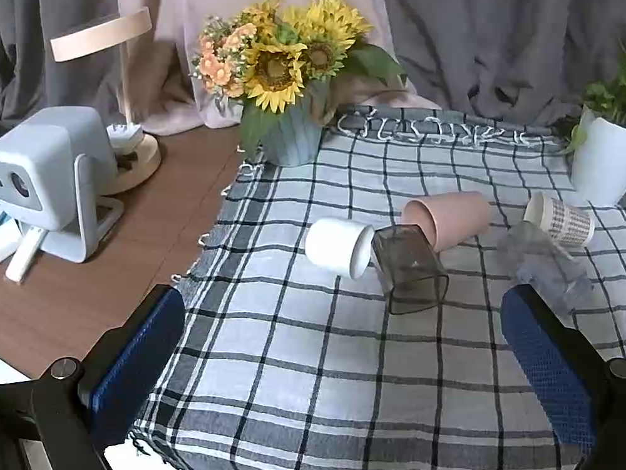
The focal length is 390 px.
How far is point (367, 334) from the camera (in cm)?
38.4
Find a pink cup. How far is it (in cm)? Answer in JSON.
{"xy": [446, 217], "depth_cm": 44.8}
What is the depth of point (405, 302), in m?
0.419
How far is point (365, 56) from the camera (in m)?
0.616
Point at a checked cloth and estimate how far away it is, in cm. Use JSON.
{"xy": [292, 384], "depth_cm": 33.4}
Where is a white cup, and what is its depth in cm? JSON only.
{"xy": [338, 245], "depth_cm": 42.0}
